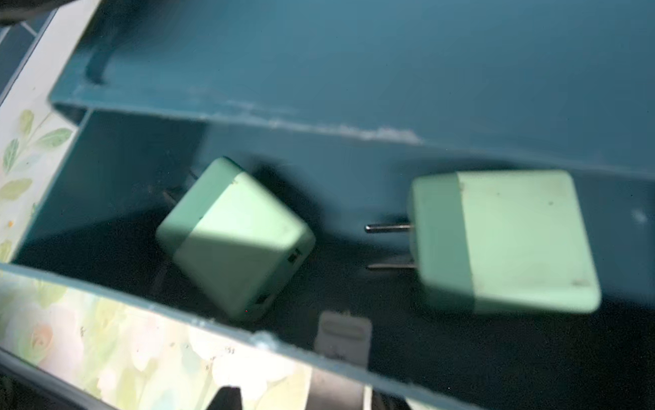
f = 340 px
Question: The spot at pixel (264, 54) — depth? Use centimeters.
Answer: The camera is 9 cm from the spot at pixel (264, 54).

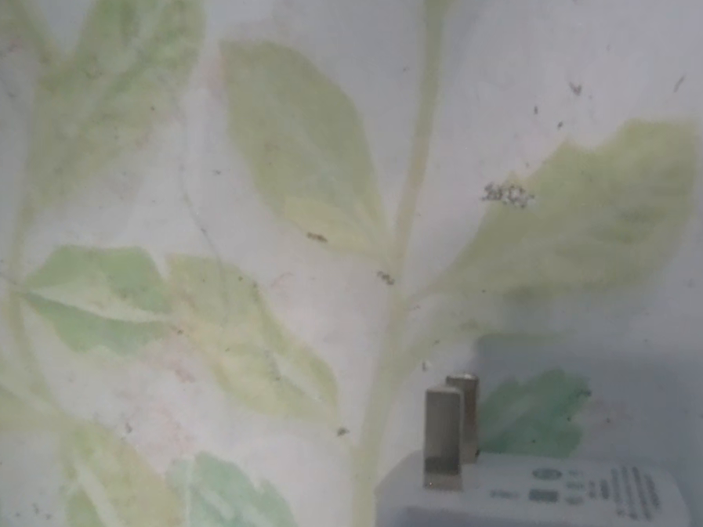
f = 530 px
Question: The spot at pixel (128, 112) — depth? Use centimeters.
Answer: The camera is 14 cm from the spot at pixel (128, 112).

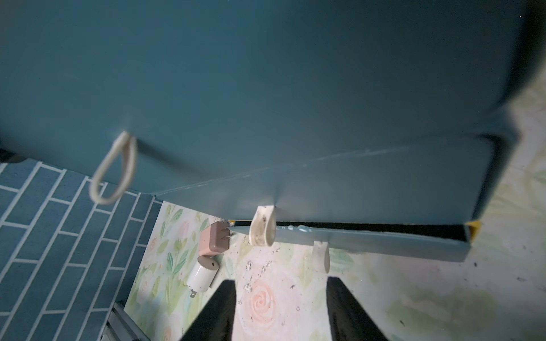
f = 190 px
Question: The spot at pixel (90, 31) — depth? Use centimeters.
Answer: The camera is 4 cm from the spot at pixel (90, 31).

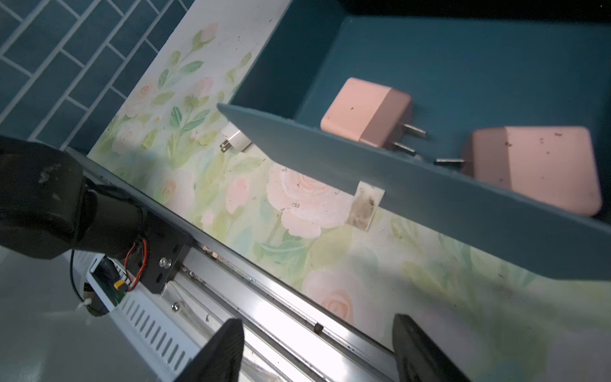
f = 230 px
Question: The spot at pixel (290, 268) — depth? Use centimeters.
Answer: The camera is 23 cm from the spot at pixel (290, 268).

